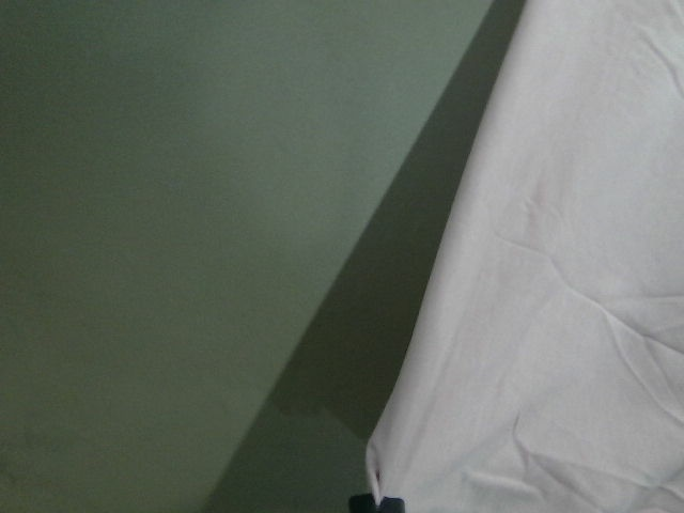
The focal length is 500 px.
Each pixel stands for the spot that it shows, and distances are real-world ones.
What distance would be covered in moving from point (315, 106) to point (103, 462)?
17.1 cm

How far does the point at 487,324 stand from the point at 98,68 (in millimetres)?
196

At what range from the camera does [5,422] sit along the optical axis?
19.2 cm

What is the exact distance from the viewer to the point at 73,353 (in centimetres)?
19.8

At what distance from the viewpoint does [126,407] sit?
0.200m

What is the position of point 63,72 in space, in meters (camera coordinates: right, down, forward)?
(-0.115, -0.077, 0.203)

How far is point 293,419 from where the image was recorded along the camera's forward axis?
21.0 cm

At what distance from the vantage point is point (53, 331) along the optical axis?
19.7cm

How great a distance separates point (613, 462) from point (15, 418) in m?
0.255

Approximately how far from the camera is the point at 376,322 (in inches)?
8.57

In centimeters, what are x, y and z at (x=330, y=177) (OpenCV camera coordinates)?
(-0.5, -3.6, 21.8)

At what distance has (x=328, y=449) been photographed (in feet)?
0.692

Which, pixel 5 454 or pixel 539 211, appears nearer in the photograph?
pixel 5 454

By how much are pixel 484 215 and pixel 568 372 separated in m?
0.081

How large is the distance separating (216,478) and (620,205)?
22.1 centimetres

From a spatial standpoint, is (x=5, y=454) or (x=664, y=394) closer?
(x=5, y=454)

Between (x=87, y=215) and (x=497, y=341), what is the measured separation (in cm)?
18.0

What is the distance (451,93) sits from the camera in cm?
23.0

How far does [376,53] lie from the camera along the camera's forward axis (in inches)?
8.85

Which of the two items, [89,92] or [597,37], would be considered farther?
[597,37]

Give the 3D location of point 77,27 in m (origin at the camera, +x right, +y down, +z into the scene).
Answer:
(-0.110, -0.096, 0.205)
